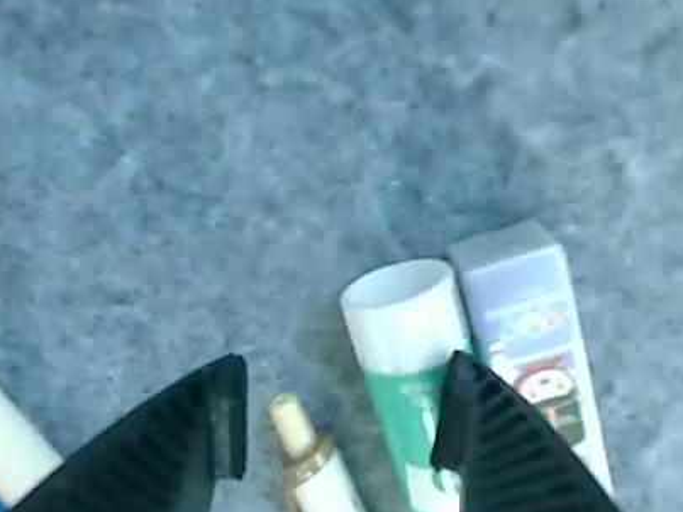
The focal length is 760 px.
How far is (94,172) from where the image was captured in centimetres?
12.9

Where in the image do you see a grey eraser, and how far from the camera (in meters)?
(524,322), 0.126 meters

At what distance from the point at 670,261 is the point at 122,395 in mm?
103

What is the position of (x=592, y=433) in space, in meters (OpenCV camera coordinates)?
(0.043, 0.030, 0.134)

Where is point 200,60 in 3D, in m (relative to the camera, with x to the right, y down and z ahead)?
(-0.023, -0.032, 0.124)

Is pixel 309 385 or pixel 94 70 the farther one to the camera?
pixel 309 385

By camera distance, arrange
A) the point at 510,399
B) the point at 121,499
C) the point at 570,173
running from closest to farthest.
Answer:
the point at 121,499 < the point at 510,399 < the point at 570,173

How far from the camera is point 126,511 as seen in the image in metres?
0.091

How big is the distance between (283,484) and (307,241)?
5.0 cm

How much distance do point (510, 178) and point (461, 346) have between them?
30 mm

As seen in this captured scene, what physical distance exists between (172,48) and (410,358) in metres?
0.064

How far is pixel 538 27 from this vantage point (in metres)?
0.125

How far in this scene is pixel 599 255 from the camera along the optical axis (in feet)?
0.455

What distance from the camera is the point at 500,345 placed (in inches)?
5.02

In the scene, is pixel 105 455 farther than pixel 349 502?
No

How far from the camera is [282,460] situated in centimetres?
15.0

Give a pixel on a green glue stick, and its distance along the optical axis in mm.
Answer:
(405,373), 125 mm

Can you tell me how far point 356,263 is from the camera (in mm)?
137

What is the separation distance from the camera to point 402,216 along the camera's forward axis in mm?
134
